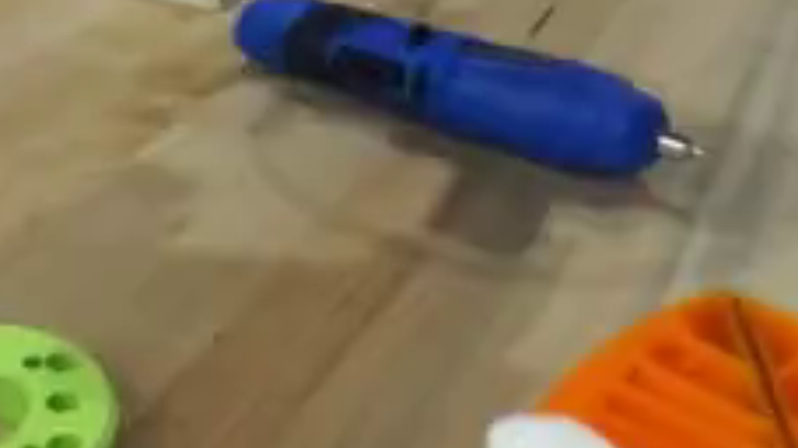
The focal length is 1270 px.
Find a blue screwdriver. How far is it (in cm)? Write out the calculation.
Pixel: (526, 103)
Edge pixels: (234, 32), (699, 148)
Size in pixels = √((699 - 234)² + (148 - 32)²) = 479 px
Real size ≈ 22.0 cm
Depth = focal length × real size / size in pixels = 1270 × 22.0 / 479 = 58.3 cm
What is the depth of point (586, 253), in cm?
50.8
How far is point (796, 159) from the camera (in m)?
0.593
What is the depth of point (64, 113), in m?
0.560
